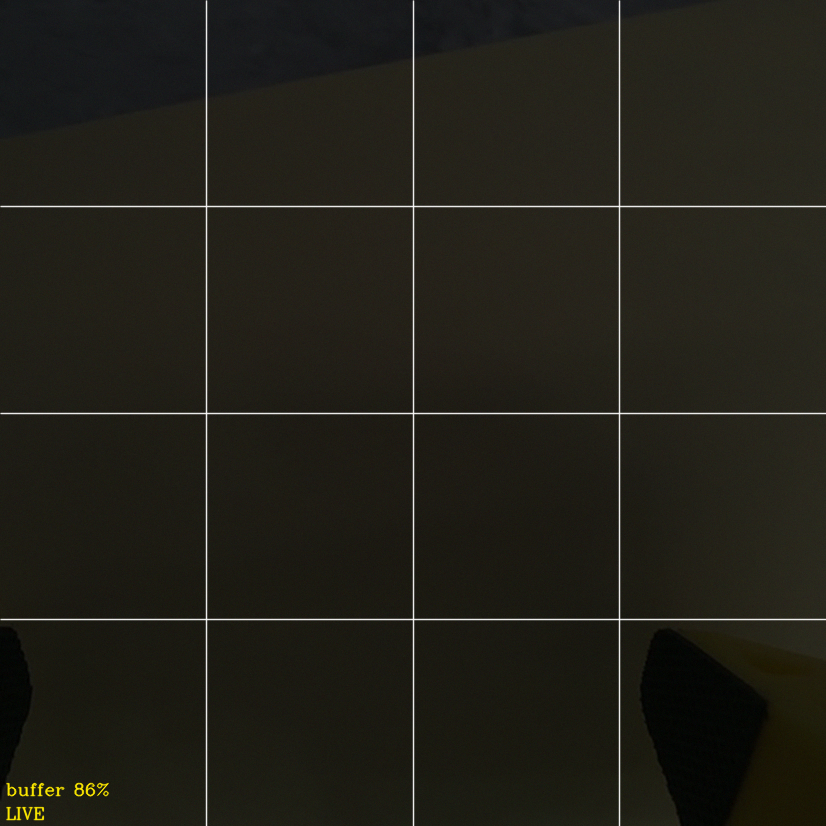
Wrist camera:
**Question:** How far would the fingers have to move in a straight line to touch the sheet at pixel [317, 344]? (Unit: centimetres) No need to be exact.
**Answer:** 5

